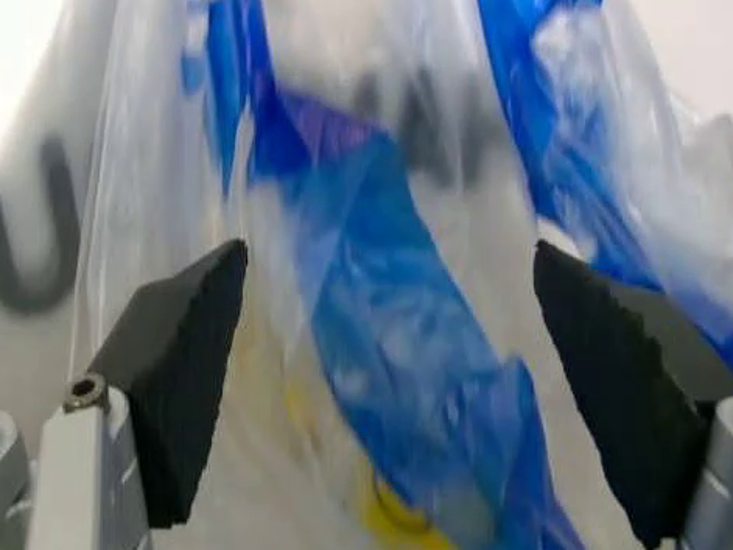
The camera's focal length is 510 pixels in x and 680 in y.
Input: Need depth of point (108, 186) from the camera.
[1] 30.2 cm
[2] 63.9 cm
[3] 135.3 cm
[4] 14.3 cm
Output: [4]
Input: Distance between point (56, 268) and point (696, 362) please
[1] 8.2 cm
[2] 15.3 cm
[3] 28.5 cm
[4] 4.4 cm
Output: [2]
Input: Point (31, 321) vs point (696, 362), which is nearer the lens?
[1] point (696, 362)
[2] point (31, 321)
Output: [1]
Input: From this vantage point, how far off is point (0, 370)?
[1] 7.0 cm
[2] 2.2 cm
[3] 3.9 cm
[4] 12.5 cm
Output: [4]
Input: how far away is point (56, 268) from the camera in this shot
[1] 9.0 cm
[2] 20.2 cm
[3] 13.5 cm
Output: [3]
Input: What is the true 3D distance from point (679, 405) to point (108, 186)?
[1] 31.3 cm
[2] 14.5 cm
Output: [2]
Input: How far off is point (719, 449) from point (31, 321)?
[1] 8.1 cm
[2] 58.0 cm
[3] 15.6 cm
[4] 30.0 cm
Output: [3]
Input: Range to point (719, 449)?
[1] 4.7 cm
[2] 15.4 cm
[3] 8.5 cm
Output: [3]
